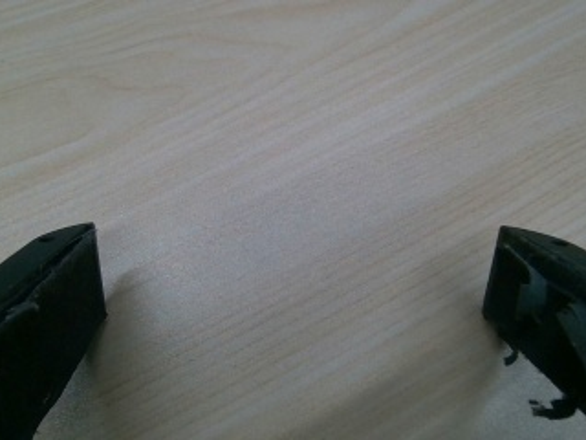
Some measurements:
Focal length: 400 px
Is the point at <77, 340> further back in the scene than the point at <508, 90>?
1. Yes
2. No
-> 2
Is the point at <156, 420> further back in the scene than the point at <6, 35>?
1. Yes
2. No
-> 2
Is the point at <568, 318> further back in the scene than the point at <156, 72>?
1. Yes
2. No
-> 2
At what distance from the camera does the point at <96, 301> appear?
1. 4.9 in
2. 3.3 in
3. 2.3 in
4. 1.5 in
-> 2
The point at <6, 35> is how far from the point at <568, 318>?
1. 3.5 in
2. 7.2 in
3. 2.4 in
4. 5.0 in
-> 2
